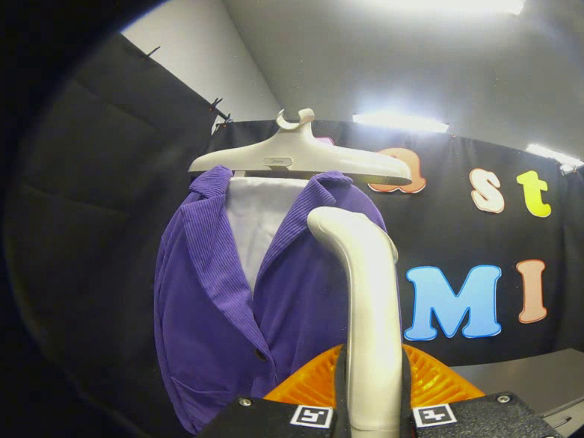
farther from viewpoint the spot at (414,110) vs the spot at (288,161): The spot at (414,110).
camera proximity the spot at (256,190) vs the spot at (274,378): The spot at (274,378).
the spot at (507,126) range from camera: 195.5 centimetres.
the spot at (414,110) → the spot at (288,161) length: 300.0 centimetres.
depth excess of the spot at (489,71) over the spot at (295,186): 109.3 centimetres.
